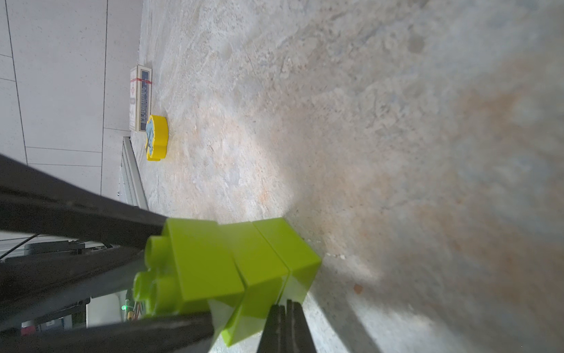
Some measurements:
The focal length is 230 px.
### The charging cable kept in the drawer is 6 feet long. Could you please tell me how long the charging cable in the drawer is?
The charging cable in the drawer is 6 feet long.

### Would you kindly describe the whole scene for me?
The view looks across a mottled grey and tan surface, with lime-green, toy-like blocks close to the camera near some dark bars. Further away there is something yellow and a pale item with a red band, in front of a light-coloured background.

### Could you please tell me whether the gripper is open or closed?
The gripper looks at least partly open, with its dark fingers spread apart.

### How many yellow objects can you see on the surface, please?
One yellow object

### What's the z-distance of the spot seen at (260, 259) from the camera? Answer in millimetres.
89

